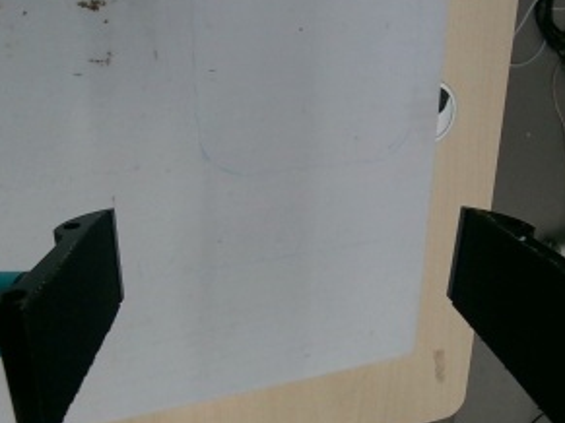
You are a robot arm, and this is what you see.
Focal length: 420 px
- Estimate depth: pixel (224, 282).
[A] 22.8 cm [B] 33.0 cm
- B
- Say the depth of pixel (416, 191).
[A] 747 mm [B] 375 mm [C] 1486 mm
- B
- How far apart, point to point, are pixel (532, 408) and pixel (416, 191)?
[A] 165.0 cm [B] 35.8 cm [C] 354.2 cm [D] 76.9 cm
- A
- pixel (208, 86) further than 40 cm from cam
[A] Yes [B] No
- B
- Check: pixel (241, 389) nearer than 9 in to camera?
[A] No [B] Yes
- A
